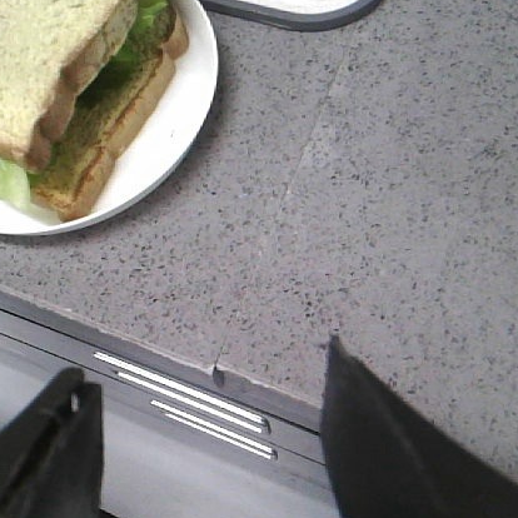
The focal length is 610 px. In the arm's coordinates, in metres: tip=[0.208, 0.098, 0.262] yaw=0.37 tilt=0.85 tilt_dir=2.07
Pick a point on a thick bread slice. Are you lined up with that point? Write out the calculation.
Thick bread slice: pixel (29, 25)
Going straight down, the gripper lands at: (268, 490)
Gap right in the image ≈ -0.090 m
Gap up in the image ≈ 0.193 m
Image right, in the arm's axes = (cos(yaw), sin(yaw)) = (cos(0.37), sin(0.37)) = (0.932, 0.362)
Image up, in the arm's axes = (-sin(yaw), cos(yaw)) = (-0.362, 0.932)
Move = gap right × image right + gap up × image up = -0.090 × (0.932, 0.362) + 0.193 × (-0.362, 0.932) = (-0.154, 0.147) m
Target = tip + move = (0.208, 0.098) + (-0.154, 0.147) = (0.054, 0.245) m
Distance to move = √((-0.154)² + 0.147²) = 0.213 m
Lined up (within 0.02 m)? 0.213 ≥ 0.02, so no
